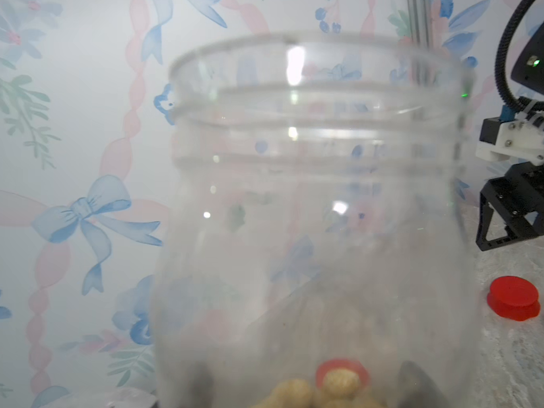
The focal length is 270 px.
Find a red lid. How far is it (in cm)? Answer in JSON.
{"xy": [513, 294], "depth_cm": 44.2}
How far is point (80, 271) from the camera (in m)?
0.471
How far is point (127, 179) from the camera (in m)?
0.467
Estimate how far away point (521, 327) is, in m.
0.422
